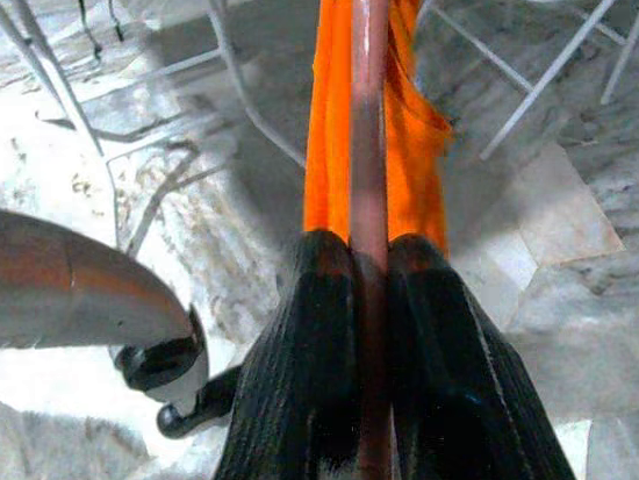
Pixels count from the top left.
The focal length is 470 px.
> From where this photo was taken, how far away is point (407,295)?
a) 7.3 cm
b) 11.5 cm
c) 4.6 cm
a) 7.3 cm
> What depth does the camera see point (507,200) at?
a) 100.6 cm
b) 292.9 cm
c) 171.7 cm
a) 100.6 cm
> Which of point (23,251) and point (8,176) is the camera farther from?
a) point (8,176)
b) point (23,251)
a) point (8,176)
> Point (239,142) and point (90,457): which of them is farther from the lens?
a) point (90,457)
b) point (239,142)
b) point (239,142)
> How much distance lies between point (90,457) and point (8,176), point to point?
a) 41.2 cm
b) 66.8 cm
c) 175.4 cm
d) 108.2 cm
b) 66.8 cm
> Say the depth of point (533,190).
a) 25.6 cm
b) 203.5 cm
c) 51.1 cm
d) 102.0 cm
d) 102.0 cm
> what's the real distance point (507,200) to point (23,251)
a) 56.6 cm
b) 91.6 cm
b) 91.6 cm
